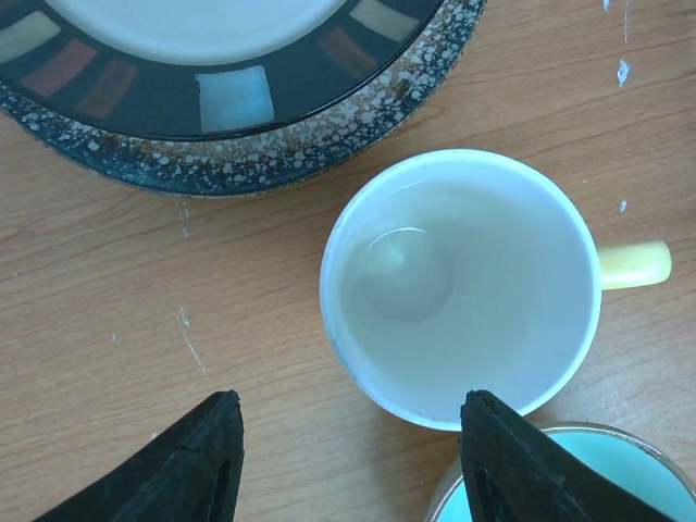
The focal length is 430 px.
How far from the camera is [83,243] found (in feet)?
0.714

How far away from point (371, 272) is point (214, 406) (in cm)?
13.9

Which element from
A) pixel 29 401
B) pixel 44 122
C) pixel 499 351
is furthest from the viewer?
pixel 29 401

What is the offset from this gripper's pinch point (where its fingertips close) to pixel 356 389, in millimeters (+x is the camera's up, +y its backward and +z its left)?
(-32, -128, -5)

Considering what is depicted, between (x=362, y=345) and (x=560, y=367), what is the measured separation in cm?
6.1

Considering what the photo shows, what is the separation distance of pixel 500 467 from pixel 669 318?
213 mm

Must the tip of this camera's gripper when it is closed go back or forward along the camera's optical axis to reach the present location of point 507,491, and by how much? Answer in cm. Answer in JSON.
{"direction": "back", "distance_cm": 2.2}

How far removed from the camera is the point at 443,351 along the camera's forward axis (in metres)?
0.177

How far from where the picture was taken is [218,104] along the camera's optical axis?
15.9cm

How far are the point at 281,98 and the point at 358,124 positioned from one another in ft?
0.182

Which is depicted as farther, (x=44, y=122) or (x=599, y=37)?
(x=599, y=37)

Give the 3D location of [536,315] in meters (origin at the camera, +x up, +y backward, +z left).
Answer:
(-0.018, -0.143, -0.065)

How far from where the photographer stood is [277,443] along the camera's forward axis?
0.728ft

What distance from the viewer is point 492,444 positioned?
0.079m

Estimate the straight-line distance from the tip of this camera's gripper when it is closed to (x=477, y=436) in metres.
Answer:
0.027

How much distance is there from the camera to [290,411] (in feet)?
0.728

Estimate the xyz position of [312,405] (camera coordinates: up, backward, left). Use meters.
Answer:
(-0.075, -0.222, 0.017)

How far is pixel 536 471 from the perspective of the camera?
0.062 m

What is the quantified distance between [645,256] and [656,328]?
0.128 meters

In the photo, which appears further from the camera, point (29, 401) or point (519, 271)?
point (29, 401)

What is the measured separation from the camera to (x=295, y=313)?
0.727 feet

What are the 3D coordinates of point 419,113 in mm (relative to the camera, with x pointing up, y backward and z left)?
(78, -222, -39)

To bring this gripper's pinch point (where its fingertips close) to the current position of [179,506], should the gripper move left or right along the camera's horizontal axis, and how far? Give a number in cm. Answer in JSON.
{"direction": "left", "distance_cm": 2.7}

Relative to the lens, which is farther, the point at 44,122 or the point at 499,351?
the point at 44,122

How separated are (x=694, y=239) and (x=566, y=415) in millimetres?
118

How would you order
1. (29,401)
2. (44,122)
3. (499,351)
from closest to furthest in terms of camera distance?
(499,351) < (44,122) < (29,401)

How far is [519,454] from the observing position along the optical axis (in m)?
0.068
